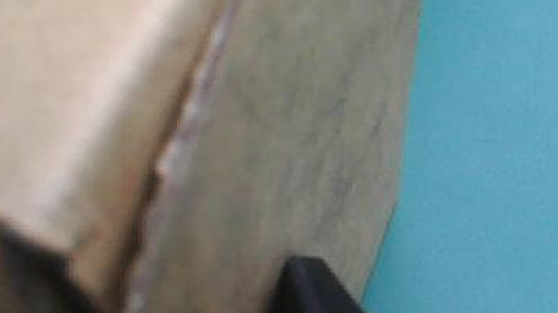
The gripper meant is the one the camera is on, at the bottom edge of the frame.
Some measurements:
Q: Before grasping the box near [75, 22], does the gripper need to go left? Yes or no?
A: Yes.
